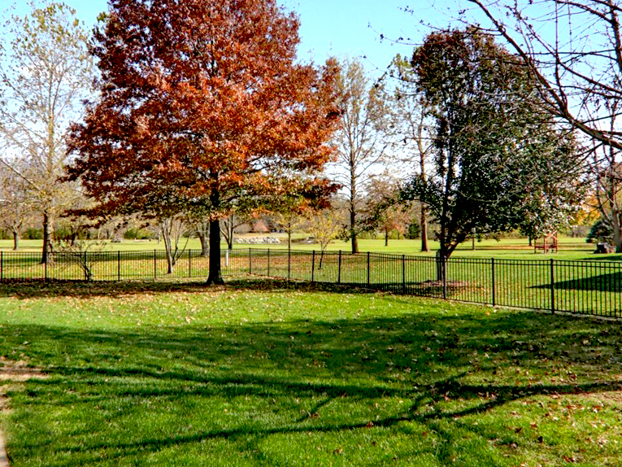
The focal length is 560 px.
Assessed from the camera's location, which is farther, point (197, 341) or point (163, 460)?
point (197, 341)

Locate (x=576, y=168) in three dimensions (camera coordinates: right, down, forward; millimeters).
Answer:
(3452, -867, 7421)

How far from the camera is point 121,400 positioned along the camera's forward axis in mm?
6066

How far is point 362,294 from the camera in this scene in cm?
1634

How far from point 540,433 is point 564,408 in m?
0.99

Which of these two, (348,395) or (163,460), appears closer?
(163,460)

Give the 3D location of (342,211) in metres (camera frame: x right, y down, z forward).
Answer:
(1.95, -1.45, 35.01)

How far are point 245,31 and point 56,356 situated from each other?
41.8 feet

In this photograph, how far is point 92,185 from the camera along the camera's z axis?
56.3 feet

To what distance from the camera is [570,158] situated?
24.3 ft

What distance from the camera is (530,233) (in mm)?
17892

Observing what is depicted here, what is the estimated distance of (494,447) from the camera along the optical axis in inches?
203

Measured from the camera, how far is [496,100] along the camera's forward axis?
738 cm

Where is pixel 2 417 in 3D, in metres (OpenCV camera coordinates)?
(-3.11, 1.85, 5.55)

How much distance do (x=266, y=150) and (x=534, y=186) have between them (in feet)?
34.7

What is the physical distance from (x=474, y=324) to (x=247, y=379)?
20.2 ft

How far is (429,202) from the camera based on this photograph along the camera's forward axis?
19.3m

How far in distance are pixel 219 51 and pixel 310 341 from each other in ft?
35.6

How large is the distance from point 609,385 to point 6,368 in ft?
25.9

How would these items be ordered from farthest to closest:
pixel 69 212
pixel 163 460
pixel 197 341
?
pixel 69 212 > pixel 197 341 > pixel 163 460

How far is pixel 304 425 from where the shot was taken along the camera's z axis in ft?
18.1

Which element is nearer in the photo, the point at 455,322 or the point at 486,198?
the point at 455,322

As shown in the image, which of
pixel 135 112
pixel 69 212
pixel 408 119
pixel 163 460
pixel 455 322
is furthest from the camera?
pixel 408 119
